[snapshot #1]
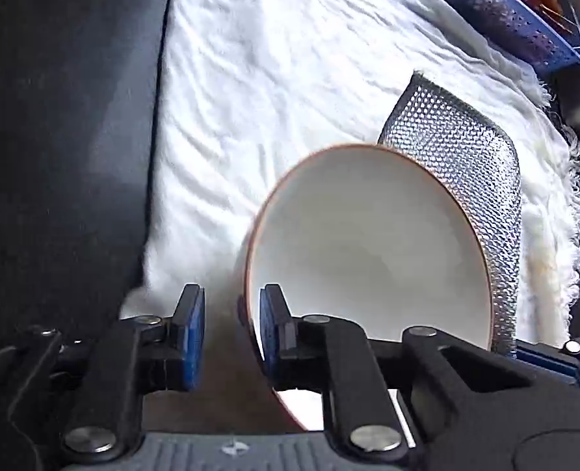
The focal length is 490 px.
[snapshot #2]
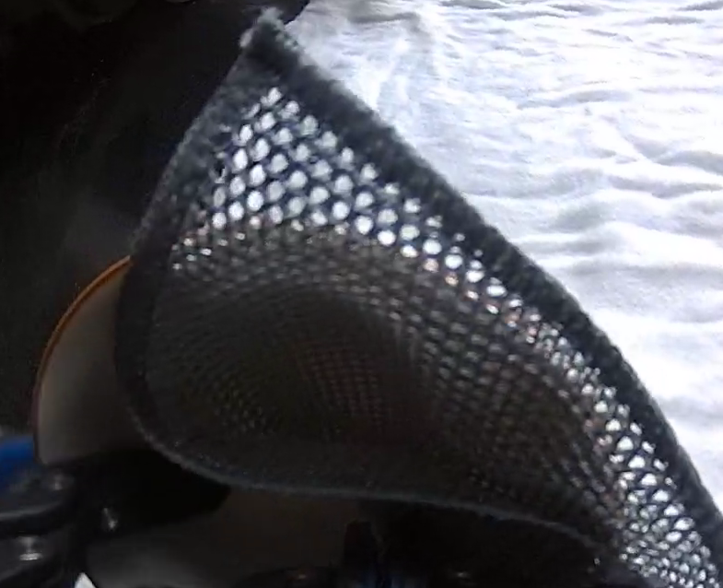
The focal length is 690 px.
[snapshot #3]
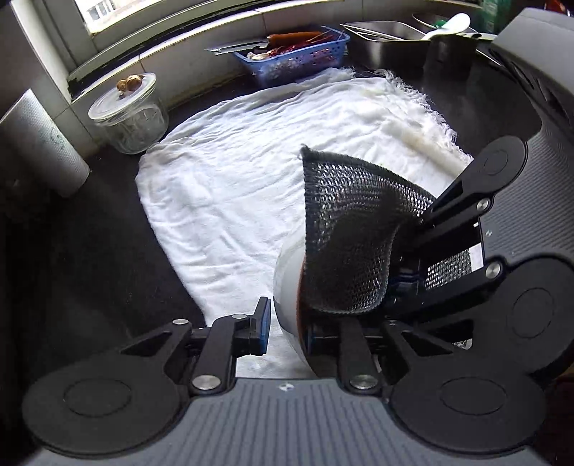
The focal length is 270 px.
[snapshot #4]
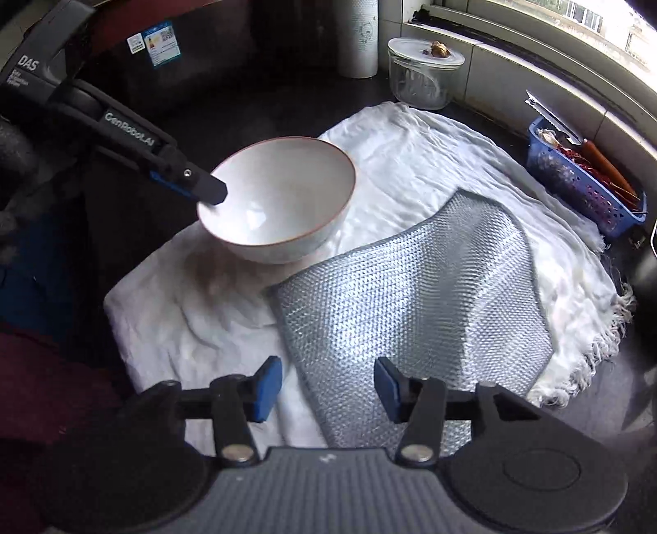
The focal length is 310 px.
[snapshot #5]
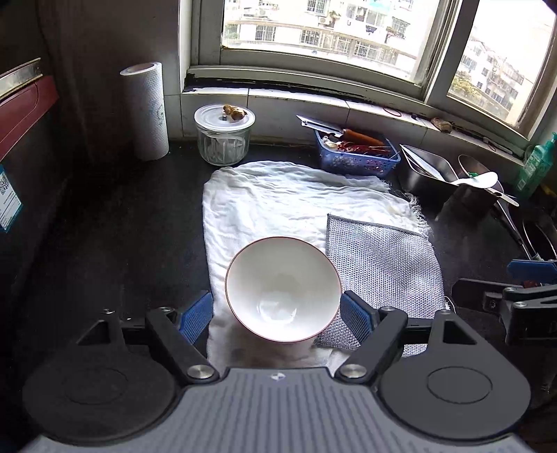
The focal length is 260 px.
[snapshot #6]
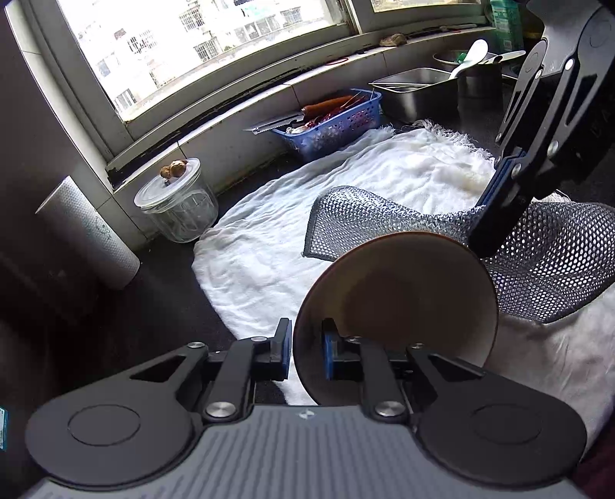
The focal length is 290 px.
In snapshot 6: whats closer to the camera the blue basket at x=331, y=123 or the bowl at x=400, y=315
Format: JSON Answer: {"result": "bowl"}
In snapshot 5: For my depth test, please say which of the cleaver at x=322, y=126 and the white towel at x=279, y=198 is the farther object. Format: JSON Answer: {"result": "cleaver"}
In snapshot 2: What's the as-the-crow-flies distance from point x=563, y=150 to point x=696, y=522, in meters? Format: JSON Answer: {"result_m": 0.152}
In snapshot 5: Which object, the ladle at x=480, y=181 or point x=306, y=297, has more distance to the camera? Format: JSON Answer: {"result": "ladle at x=480, y=181"}
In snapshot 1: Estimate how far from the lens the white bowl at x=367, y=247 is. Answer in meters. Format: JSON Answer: {"result_m": 0.178}
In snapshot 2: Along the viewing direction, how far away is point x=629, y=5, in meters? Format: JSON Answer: {"result_m": 0.237}
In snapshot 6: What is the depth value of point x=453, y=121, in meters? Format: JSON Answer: {"result_m": 0.354}
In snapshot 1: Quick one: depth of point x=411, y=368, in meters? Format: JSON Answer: {"result_m": 0.092}
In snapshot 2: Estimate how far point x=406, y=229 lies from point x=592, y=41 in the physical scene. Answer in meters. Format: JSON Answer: {"result_m": 0.196}
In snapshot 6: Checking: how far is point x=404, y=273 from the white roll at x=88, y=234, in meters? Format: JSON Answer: {"result_m": 0.369}
